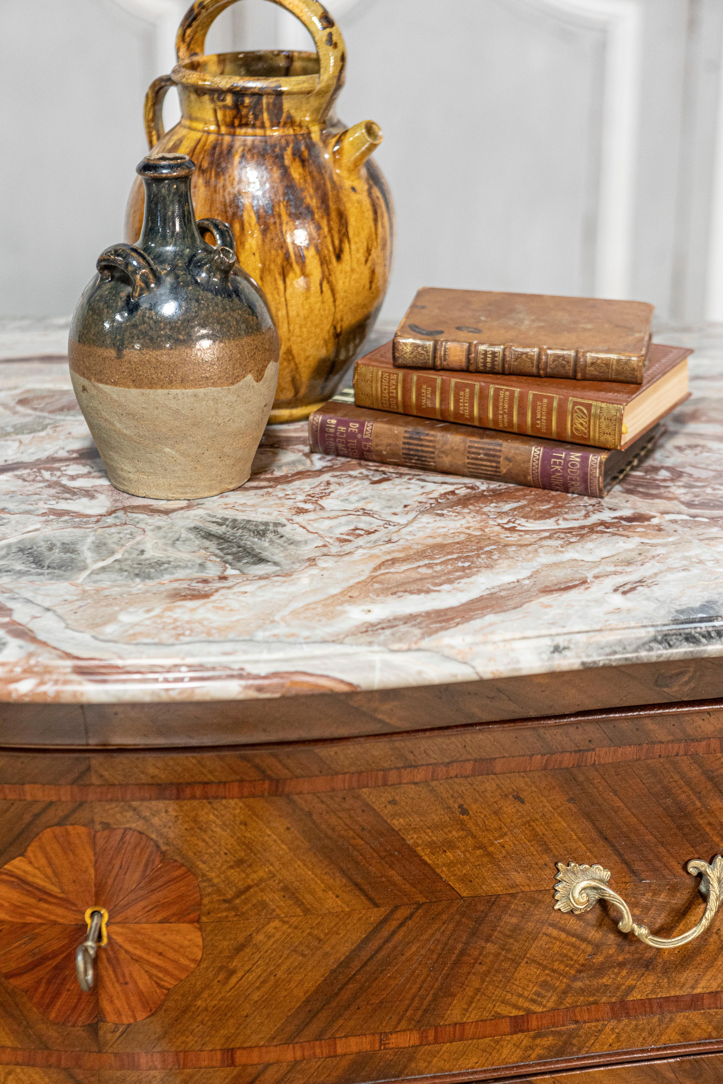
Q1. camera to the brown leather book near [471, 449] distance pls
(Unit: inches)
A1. 36.0 inches

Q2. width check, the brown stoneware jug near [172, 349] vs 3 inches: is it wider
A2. yes

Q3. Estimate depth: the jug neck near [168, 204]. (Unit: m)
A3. 0.841 metres

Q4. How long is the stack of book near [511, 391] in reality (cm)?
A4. 22.4 centimetres

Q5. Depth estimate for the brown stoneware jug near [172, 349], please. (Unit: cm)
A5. 82.5 centimetres

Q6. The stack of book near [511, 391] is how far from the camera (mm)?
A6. 900 millimetres

